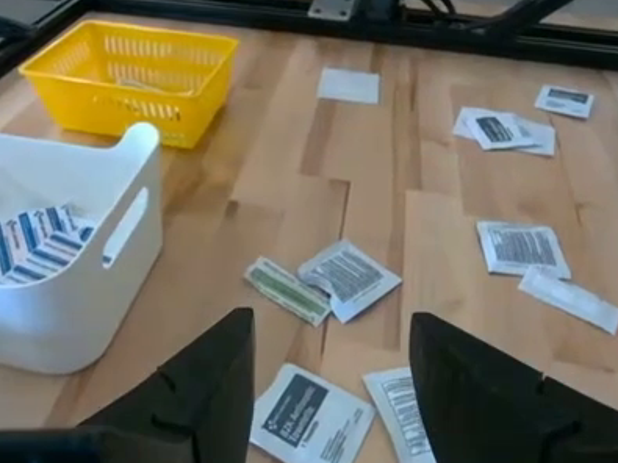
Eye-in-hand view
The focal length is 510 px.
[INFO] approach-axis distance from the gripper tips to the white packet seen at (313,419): 11 cm
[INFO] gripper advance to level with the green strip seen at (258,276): 20 cm
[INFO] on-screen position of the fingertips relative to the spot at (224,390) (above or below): Above
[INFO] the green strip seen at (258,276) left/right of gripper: Left
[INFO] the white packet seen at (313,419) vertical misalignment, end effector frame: 12 cm down
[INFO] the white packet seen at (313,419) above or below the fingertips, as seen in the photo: Below
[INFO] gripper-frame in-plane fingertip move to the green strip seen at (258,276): 3 cm left; 8 cm down
